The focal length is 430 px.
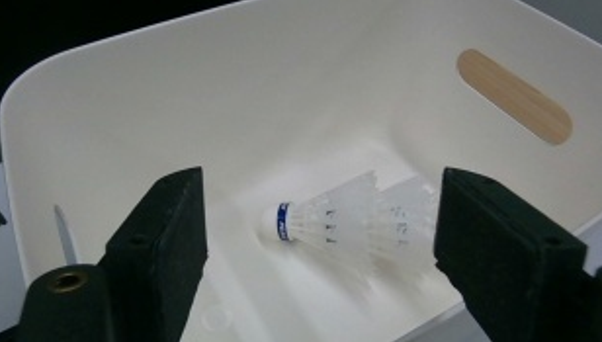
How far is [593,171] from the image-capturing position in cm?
22.9

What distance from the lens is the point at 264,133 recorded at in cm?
29.8

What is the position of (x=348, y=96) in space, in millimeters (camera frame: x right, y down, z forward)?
(35, -55, 317)

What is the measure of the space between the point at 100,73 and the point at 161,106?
0.041 metres

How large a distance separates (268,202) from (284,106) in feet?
0.237

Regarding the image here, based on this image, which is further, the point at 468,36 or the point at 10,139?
the point at 468,36

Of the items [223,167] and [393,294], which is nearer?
[393,294]

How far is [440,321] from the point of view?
0.382 ft

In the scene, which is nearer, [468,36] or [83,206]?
[83,206]

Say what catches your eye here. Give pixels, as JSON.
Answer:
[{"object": "blue band", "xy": [282, 217]}]

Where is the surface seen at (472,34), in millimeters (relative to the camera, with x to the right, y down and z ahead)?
(106, -85, 266)

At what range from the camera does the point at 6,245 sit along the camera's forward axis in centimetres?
28.5

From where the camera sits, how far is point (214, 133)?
10.69 inches

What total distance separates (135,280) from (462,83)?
0.270 meters

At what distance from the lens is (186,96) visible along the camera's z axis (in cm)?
24.1

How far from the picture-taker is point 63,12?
2.919ft

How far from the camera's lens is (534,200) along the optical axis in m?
0.266

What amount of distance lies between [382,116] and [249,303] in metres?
0.180
